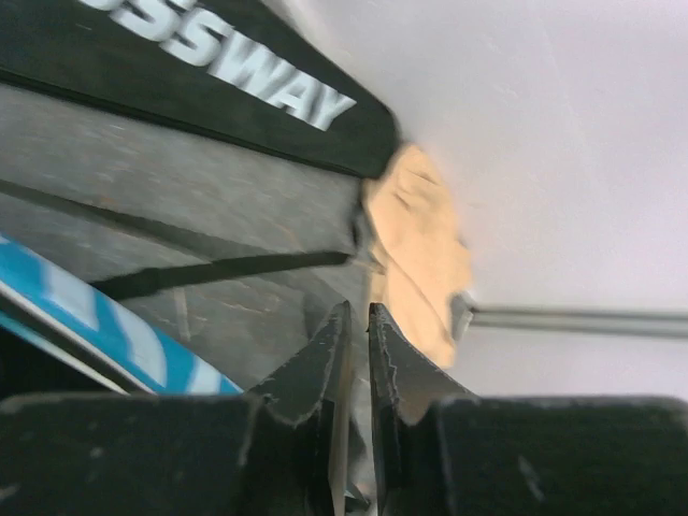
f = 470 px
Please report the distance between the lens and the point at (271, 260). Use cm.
48.7
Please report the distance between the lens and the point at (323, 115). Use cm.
50.8
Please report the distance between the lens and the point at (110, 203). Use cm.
38.4
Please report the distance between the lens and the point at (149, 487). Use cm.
3.1
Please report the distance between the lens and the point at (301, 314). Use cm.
51.3
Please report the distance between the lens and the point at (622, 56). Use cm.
40.8
